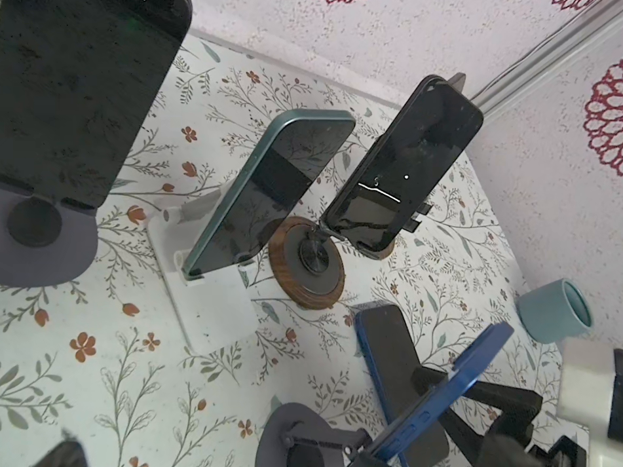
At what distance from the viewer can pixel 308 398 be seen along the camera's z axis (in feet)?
1.25

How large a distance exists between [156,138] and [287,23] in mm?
284

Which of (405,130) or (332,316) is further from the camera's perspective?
(332,316)

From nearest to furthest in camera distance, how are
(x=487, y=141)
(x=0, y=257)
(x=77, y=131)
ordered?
(x=77, y=131), (x=0, y=257), (x=487, y=141)

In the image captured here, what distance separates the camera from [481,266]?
0.69m

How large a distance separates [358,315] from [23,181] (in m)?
0.31

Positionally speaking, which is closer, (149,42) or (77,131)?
(149,42)

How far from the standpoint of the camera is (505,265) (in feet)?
2.45

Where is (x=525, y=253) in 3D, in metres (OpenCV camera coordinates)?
(0.391, 0.032, 0.832)

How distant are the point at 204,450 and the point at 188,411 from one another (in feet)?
0.09

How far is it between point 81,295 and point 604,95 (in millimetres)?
828

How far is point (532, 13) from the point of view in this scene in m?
0.71

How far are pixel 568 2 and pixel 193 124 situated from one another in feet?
2.14

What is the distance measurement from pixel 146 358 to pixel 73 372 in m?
0.05

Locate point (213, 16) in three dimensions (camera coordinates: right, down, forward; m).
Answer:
(-0.124, -0.252, 0.528)

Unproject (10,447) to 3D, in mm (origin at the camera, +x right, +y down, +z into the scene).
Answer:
(-166, 110, 239)

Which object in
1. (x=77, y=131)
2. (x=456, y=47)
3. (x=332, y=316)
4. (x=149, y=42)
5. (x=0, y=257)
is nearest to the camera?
(x=149, y=42)

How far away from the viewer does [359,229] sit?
0.40 m

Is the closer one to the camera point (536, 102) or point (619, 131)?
point (619, 131)

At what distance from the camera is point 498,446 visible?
9.0 cm

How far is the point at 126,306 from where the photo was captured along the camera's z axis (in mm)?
312

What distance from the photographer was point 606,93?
0.75m

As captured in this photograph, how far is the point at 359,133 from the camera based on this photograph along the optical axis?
0.63 metres
